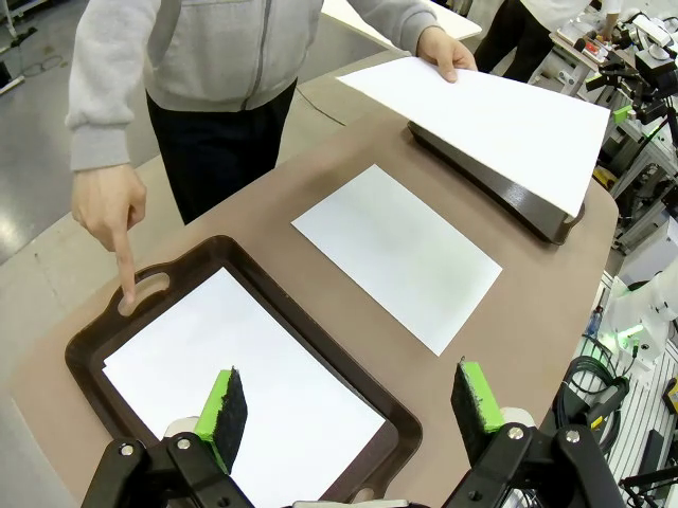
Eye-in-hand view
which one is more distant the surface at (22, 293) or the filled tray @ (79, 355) surface at (22, 293)
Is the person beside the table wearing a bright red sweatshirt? No, the sweatshirt is light grey.
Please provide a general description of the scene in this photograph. A person in a light grey sweatshirt and dark trousers stands beside a brown table, holding a white sheet in one hand and pointing downward with the other. Dark brown trays and white sheets are on the table, and black and green gripper parts appear at the bottom of the image. Equipment and cables can be seen in the background on the right.
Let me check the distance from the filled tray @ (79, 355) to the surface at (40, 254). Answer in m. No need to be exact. 1.31
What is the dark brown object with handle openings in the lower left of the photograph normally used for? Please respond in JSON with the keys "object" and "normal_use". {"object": "tray", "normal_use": "holding and carrying items"}
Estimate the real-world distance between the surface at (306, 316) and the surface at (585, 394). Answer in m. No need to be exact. 0.65
